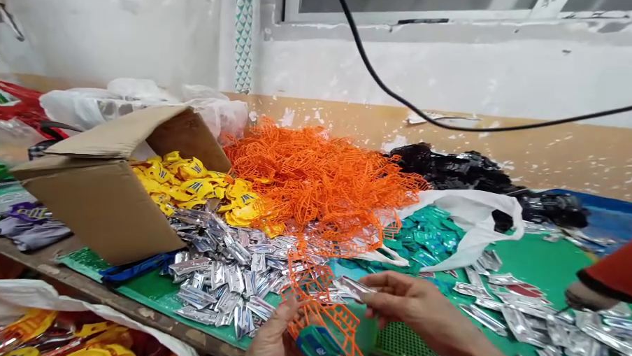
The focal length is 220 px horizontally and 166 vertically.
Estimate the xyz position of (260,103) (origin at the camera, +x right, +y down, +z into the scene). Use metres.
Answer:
(-0.244, -0.416, 0.976)

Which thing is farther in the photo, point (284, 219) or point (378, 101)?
point (378, 101)

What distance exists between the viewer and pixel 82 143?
0.282 meters

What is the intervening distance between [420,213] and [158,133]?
0.695 metres

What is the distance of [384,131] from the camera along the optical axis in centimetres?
90.8

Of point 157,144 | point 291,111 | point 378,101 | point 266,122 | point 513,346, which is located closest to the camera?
point 513,346

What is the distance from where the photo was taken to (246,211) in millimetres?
502

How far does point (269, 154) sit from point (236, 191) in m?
0.167

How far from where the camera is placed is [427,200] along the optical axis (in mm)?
565

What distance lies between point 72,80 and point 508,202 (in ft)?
6.589

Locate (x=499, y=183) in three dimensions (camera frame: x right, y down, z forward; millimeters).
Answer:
(538, 26, 718)

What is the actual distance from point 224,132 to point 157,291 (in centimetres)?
58.5

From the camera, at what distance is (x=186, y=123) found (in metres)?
0.524

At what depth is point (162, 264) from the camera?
34.7 cm

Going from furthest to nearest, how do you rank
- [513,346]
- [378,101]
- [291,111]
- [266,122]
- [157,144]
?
[291,111], [378,101], [266,122], [157,144], [513,346]

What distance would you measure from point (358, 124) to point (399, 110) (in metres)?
0.150

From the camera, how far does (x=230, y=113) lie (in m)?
0.702

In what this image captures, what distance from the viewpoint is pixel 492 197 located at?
1.760ft

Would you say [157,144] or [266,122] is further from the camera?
[266,122]

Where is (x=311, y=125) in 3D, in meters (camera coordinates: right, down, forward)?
(-0.025, -0.285, 0.964)

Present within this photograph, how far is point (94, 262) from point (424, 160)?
2.972ft

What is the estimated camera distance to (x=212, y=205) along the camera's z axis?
0.499m

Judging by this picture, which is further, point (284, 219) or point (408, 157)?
point (408, 157)
